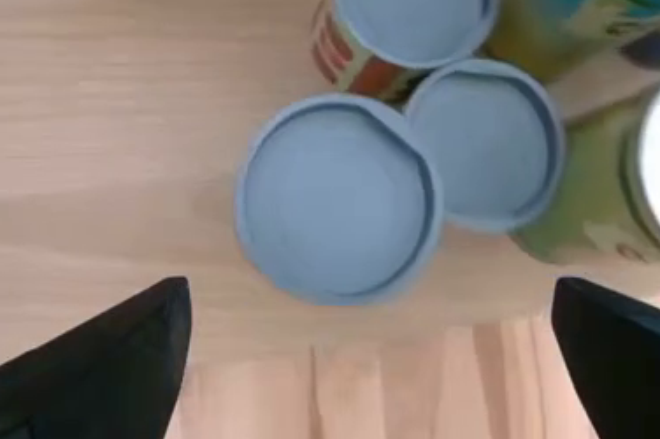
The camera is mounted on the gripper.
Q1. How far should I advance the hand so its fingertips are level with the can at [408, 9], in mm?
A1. 127 mm along the approach axis.

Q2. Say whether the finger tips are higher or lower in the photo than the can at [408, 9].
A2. The finger tips are lower in the photo.

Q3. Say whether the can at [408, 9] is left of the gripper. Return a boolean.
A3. false

